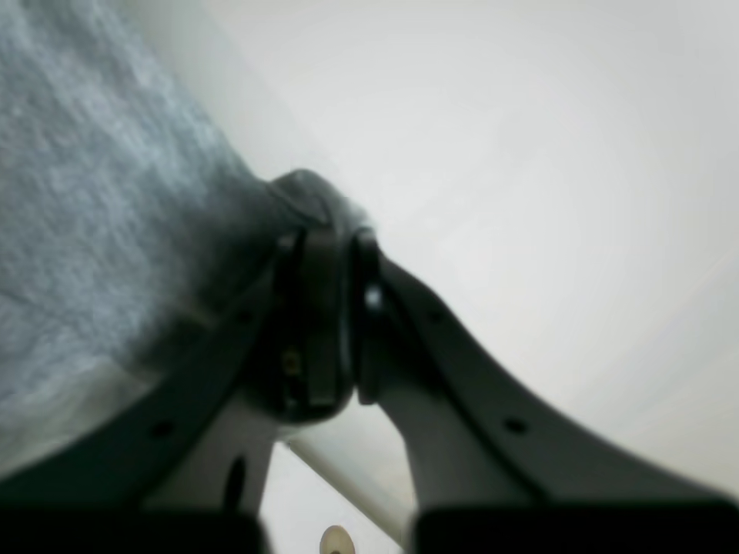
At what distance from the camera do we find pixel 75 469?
49mm

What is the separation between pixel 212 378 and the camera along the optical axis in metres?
0.067

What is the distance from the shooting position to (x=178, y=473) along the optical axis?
5.1 centimetres

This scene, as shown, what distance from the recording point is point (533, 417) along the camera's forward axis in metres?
0.062

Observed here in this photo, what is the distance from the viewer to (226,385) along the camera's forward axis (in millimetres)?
66

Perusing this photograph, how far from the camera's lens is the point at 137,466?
5.0 centimetres

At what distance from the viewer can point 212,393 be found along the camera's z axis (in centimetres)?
6.4

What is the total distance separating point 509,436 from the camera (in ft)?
0.189
